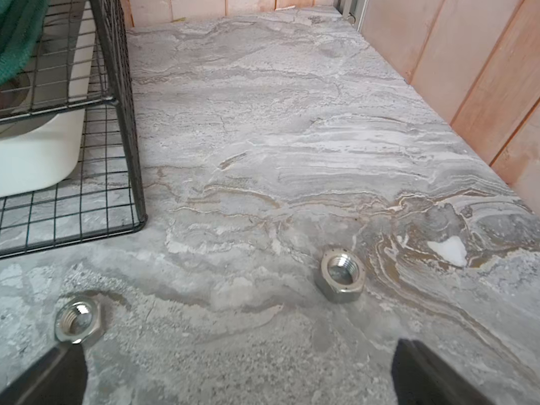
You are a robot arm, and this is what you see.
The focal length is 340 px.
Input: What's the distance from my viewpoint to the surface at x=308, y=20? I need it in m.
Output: It's 0.402m away.
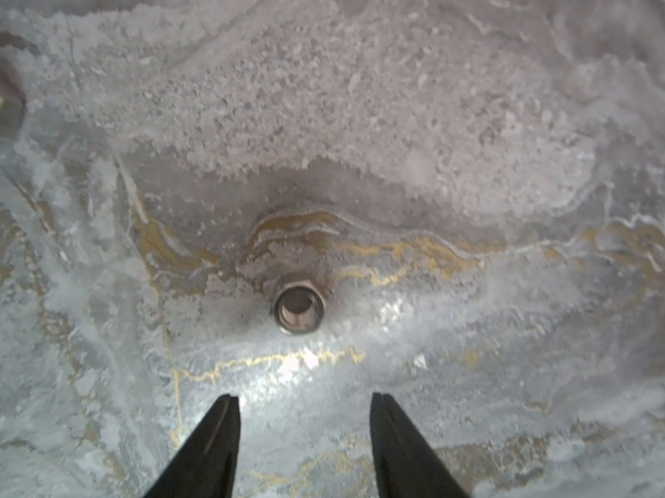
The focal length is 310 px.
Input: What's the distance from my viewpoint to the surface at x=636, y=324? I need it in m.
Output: It's 0.138m away.
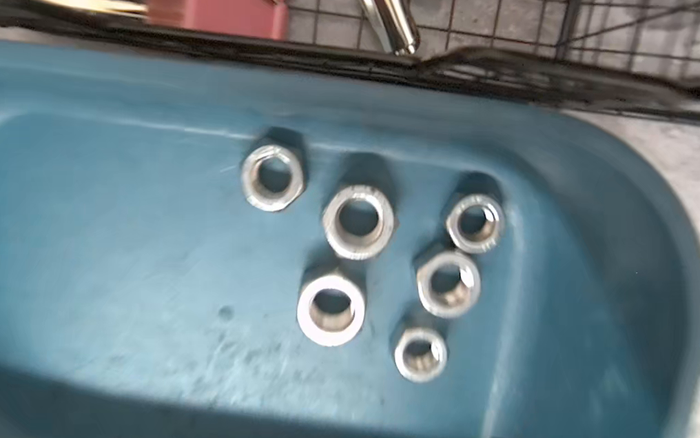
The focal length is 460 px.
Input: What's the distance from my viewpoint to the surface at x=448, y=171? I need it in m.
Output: It's 0.169m away.
